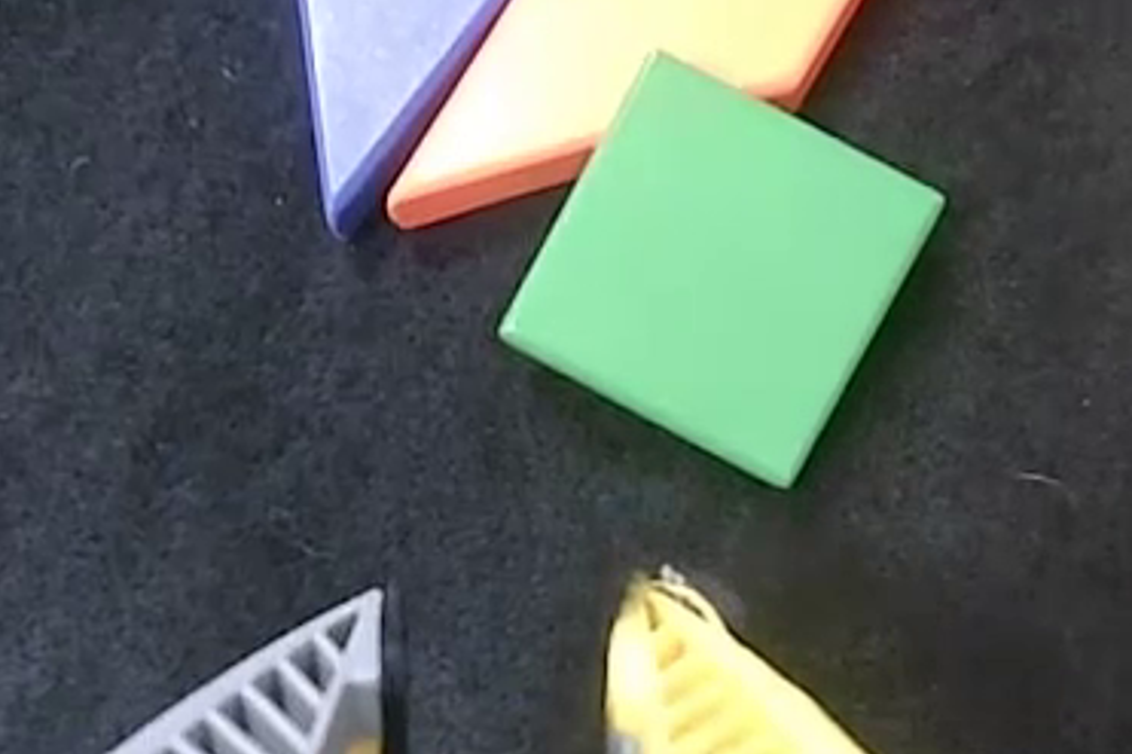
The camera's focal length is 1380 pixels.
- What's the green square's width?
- 3.5 centimetres
